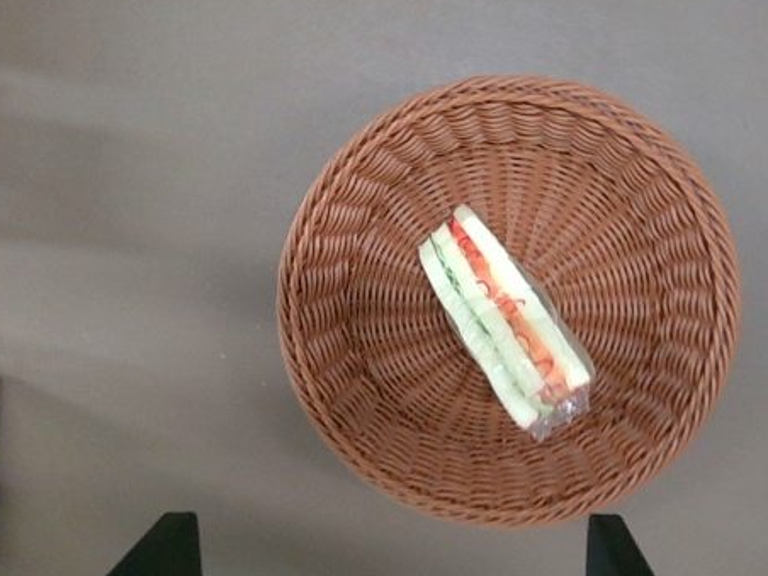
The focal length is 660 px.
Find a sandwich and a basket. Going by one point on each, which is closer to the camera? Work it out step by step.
Sandwich: pixel (503, 320), depth ~ 37.6 cm
Basket: pixel (350, 389), depth ~ 46.0 cm
Comparison: 37.6 < 46.0
Closer to the camera: sandwich
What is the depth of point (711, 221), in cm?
40.0
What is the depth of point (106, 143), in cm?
46.2
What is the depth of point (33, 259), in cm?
48.0
